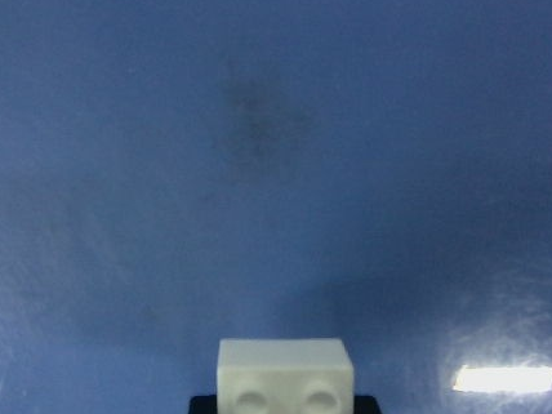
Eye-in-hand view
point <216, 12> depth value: 165mm
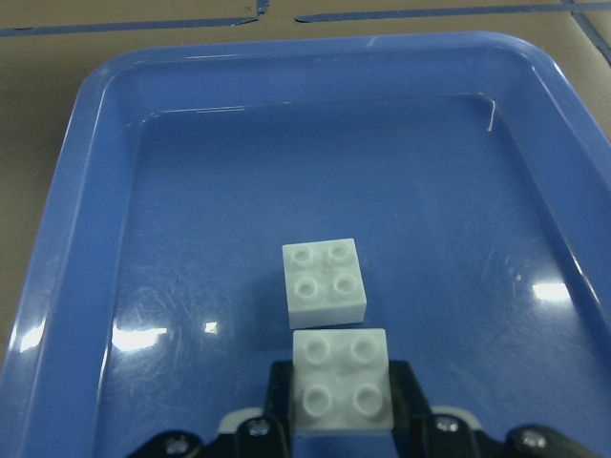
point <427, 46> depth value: 263mm
